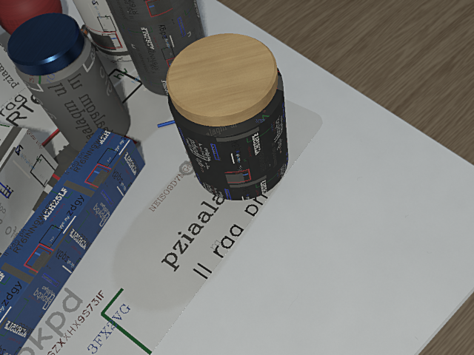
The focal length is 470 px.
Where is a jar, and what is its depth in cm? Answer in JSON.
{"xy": [230, 114], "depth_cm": 32.3}
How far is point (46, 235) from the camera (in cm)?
38.4
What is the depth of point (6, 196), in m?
0.414
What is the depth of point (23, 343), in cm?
38.1
